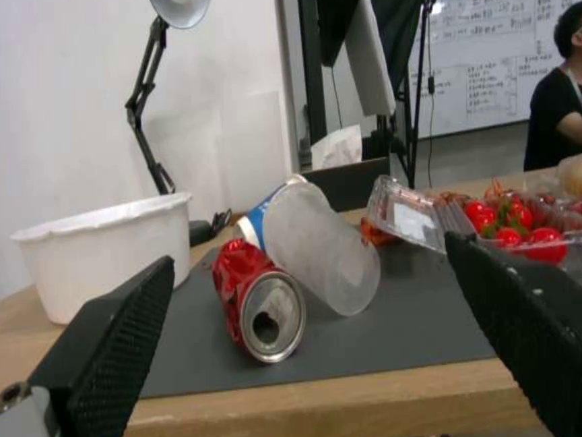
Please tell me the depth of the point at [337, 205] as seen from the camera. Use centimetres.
74.6 cm
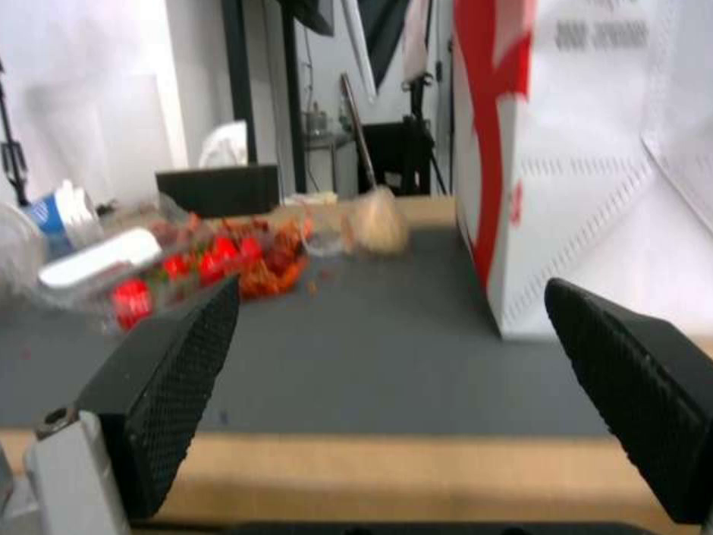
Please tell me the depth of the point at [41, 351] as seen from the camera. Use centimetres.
31.8 cm
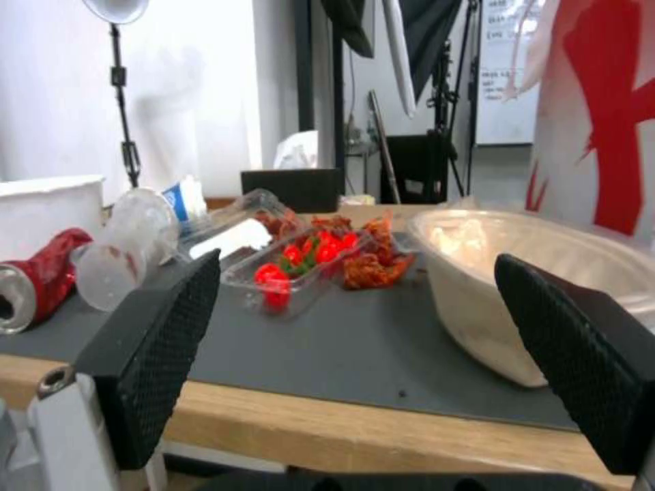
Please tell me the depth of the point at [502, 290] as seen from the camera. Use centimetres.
11.8 cm
